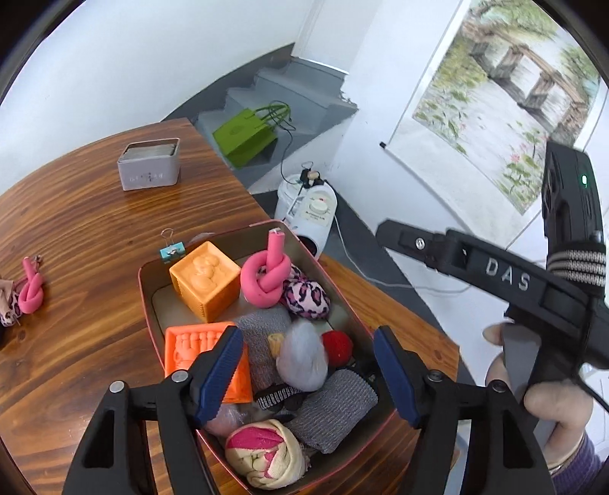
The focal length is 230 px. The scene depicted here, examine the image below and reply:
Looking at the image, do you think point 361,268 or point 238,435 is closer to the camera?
point 238,435

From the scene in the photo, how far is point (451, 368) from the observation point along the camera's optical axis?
0.658m

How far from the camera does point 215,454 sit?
119 millimetres

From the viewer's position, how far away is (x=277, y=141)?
3.388 feet

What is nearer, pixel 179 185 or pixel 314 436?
pixel 314 436

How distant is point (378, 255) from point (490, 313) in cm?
68.2

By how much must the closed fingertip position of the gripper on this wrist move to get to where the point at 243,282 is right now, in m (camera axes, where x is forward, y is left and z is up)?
(0.077, 0.058, 0.021)

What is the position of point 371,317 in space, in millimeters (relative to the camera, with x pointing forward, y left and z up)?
(685, -194, -152)

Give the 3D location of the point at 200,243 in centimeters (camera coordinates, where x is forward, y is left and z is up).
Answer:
(22.3, 11.1, 2.5)

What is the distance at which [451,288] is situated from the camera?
95.0cm

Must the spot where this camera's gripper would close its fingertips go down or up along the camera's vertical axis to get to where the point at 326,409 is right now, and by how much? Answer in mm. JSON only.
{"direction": "down", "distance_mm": 84}

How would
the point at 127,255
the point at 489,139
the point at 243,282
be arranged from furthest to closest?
the point at 489,139 → the point at 127,255 → the point at 243,282

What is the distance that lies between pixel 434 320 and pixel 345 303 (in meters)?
1.054

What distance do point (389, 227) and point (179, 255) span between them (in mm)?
193

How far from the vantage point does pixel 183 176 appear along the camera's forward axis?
0.361m

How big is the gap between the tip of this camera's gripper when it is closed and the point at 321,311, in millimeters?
106

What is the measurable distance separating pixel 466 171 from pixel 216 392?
1039mm

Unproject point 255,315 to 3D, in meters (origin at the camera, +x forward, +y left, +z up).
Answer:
(0.208, 0.048, -0.043)

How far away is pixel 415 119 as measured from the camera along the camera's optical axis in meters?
0.826

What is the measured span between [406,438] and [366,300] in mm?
523

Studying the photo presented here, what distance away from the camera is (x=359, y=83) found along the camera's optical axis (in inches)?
38.65

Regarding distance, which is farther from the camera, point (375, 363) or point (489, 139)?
point (489, 139)

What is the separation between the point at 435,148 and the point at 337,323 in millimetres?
950

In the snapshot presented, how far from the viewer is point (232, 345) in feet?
0.328

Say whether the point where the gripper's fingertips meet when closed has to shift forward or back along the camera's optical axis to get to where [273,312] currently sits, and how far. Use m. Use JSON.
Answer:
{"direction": "forward", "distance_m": 0.091}

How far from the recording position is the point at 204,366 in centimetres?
8.0

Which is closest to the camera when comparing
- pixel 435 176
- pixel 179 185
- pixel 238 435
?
pixel 238 435
